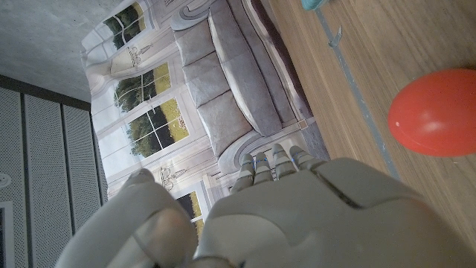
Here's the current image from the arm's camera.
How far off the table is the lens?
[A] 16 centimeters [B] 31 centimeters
[A]
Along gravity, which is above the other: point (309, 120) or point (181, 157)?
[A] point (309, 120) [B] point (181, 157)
[B]
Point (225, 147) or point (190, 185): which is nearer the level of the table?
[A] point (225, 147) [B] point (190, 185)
[A]
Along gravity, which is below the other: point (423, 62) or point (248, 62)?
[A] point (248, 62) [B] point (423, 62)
[B]
